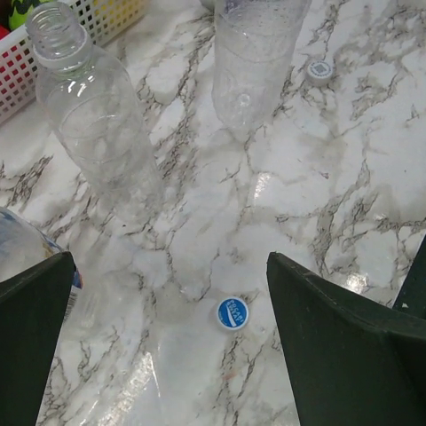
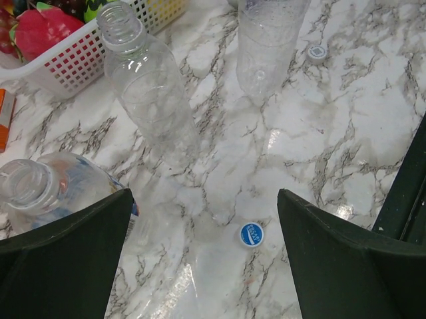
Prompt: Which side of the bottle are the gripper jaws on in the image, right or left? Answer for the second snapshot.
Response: Right.

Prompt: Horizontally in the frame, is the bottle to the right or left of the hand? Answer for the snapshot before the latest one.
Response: Left.

